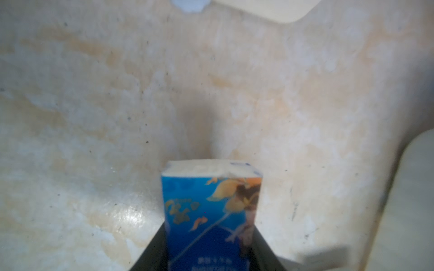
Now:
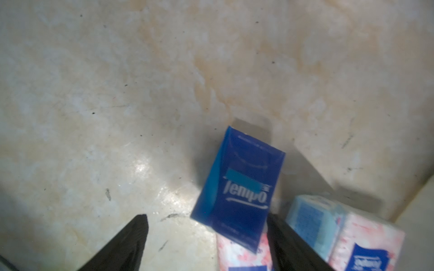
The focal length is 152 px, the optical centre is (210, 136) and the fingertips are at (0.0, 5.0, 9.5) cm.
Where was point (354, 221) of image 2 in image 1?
out of view
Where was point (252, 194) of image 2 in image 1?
out of view
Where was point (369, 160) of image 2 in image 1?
[321, 217]
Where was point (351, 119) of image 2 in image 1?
[290, 190]
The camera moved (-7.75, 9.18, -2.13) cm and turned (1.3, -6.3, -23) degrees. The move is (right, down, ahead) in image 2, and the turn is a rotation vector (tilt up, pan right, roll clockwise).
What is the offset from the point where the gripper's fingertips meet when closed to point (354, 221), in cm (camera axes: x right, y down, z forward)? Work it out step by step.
In image 1: out of view, so can't triangulate
Depth by eye ≈ 12.8 cm
Right of the camera ≈ 12.2 cm
Down from the camera ≈ 6.7 cm
Offset = (right, down, depth) − fingertips = (12.2, 6.7, 12.8) − (0.0, 5.0, 9.5) = (12.2, 1.7, 3.3) cm
Is that point where the fingertips would close? no
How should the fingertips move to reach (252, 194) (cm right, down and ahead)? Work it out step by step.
In image 1: out of view, so can't triangulate
Depth by eye ≈ 11.3 cm
Right of the camera ≈ 3.1 cm
Down from the camera ≈ 4.0 cm
Offset = (right, down, depth) − fingertips = (3.1, 4.0, 11.3) − (0.0, 5.0, 9.5) = (3.1, -1.0, 1.8) cm
Is that point where the fingertips would close? no
